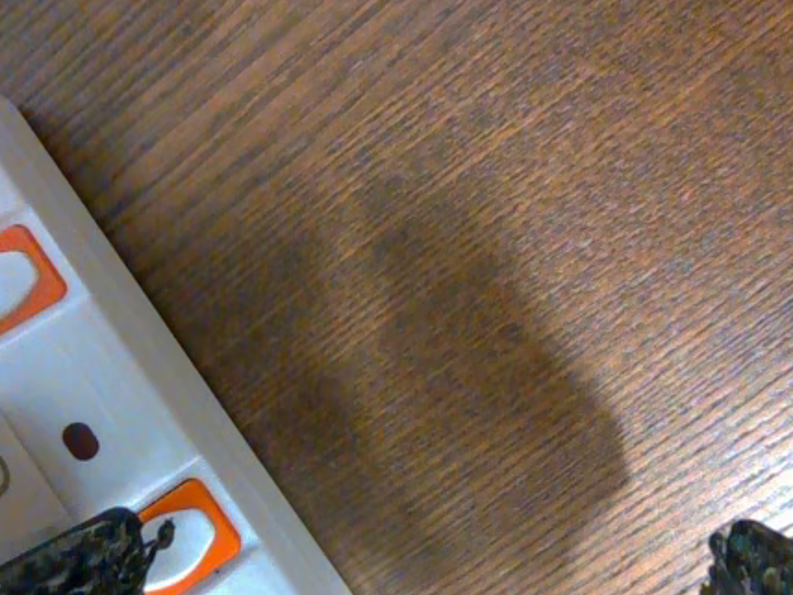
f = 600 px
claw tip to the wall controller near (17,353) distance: 7.8 cm
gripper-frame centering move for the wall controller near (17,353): left: 7.2 cm / up: 2.4 cm
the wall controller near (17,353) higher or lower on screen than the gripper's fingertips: higher
